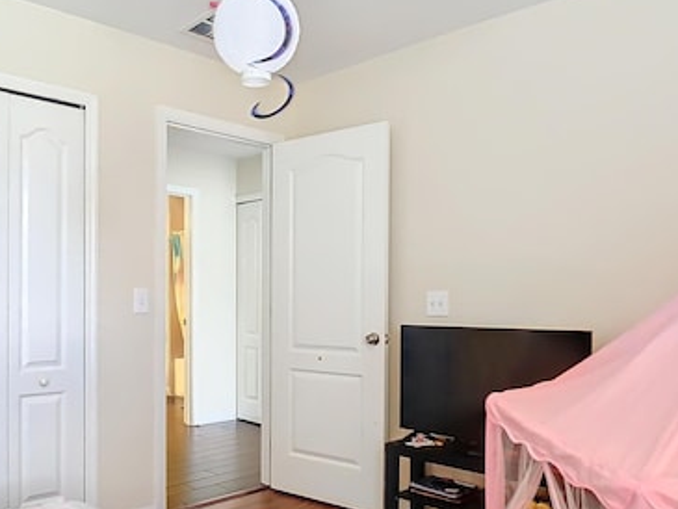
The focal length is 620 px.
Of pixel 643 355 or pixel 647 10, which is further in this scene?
pixel 647 10

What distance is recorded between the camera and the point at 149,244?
3292mm

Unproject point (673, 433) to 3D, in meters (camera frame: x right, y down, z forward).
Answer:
(0.73, 0.40, 1.44)

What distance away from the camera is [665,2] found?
284 cm

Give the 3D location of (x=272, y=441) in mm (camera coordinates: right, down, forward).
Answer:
(-438, 1208, 3900)

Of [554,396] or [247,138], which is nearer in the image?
[554,396]

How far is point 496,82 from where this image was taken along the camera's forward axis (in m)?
3.30

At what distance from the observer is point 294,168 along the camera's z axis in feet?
12.7

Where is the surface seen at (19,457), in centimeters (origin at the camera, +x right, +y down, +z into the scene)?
(-151, 96, 271)

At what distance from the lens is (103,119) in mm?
3152

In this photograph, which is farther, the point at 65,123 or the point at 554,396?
the point at 65,123

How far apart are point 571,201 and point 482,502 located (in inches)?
58.6

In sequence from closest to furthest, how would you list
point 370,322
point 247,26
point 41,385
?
point 247,26 < point 41,385 < point 370,322

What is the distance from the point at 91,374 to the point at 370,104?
2204mm

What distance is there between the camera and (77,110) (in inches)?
121

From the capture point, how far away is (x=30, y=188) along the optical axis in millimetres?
2848

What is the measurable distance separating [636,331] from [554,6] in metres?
1.81

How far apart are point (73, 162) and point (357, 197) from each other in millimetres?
1545

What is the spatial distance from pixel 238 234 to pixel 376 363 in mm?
3055

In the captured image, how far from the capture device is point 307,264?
377cm

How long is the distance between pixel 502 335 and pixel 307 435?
142 centimetres

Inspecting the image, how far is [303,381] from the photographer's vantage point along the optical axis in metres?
3.75

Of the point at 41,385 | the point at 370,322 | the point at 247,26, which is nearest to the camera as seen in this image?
the point at 247,26
